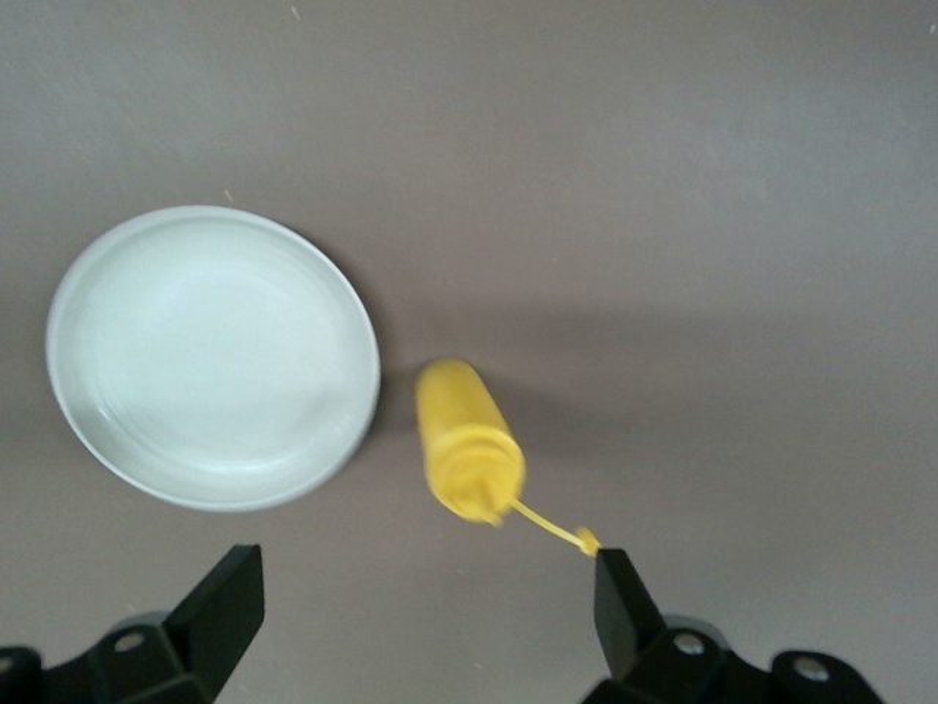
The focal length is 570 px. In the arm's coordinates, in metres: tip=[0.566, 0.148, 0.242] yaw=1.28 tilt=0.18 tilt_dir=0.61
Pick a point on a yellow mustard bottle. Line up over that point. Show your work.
Yellow mustard bottle: pixel (466, 440)
Going straight down, the gripper lands at: (403, 361)
Offset right in the picture ≈ 0.026 m
Offset up in the picture ≈ -0.010 m
Picture right, in the arm's axes = (cos(yaw), sin(yaw)) = (cos(1.28), sin(1.28)) = (0.287, 0.958)
Picture up, in the arm's axes = (-sin(yaw), cos(yaw)) = (-0.958, 0.287)
Move = offset right × picture right + offset up × picture up = 0.026 × (0.287, 0.958) + (-0.010) × (-0.958, 0.287) = (0.017, 0.022) m
New position = tip + move = (0.566, 0.148) + (0.017, 0.022) = (0.583, 0.170) m
Length of the move = √(0.017² + 0.022²) = 0.028 m
Lined up to begin with (within 0.02 m)? 0.028 ≥ 0.02, so no
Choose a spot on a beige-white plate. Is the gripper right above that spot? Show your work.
Beige-white plate: pixel (213, 358)
Going straight down, the gripper lands at: (403, 361)
Offset right in the picture ≈ -0.126 m
Offset up in the picture ≈ 0.009 m
Picture right, in the arm's axes = (cos(yaw), sin(yaw)) = (cos(1.28), sin(1.28)) = (0.287, 0.958)
Picture up, in the arm's axes = (-sin(yaw), cos(yaw)) = (-0.958, 0.287)
Move = offset right × picture right + offset up × picture up = -0.126 × (0.287, 0.958) + 0.009 × (-0.958, 0.287) = (-0.045, -0.118) m
New position = tip + move = (0.566, 0.148) + (-0.045, -0.118) = (0.521, 0.030) m
Length of the move = √((-0.045)² + (-0.118)²) = 0.126 m
Lined up (within 0.02 m)? 0.126 ≥ 0.02, so no
